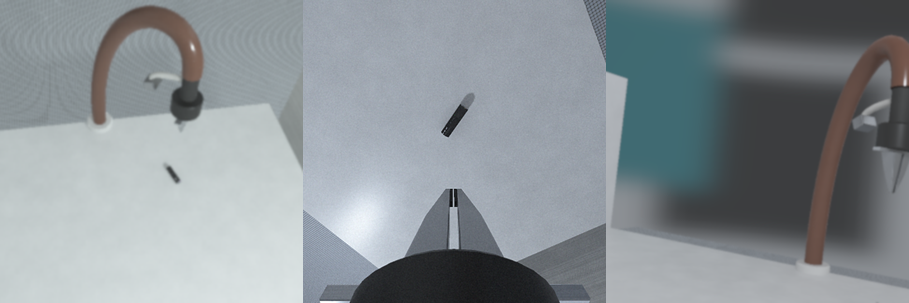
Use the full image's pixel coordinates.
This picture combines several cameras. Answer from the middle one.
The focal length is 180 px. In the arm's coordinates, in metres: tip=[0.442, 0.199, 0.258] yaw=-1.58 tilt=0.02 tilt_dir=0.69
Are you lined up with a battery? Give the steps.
Battery: at (455, 120)
Where the gripper would land: (454, 123)
Error right in the image ≈ 0.001 m
Error up in the image ≈ 0.005 m
Image right, in the arm's axes = (cos(yaw), sin(yaw)) = (cos(-1.58), sin(-1.58)) = (-0.009, -1.000)
Image up, in the arm's axes = (-sin(yaw), cos(yaw)) = (1.000, -0.009)
Move = error right × image right + error up × image up = 0.001 × (-0.009, -1.000) + 0.005 × (1.000, -0.009) = (0.005, -0.001) m
New position = tip + move = (0.442, 0.199) + (0.005, -0.001) = (0.447, 0.198) m
Length of the move = √(0.005² + (-0.001)²) = 0.005 m
Lined up (within 0.02 m)? 0.005 < 0.02, so yes
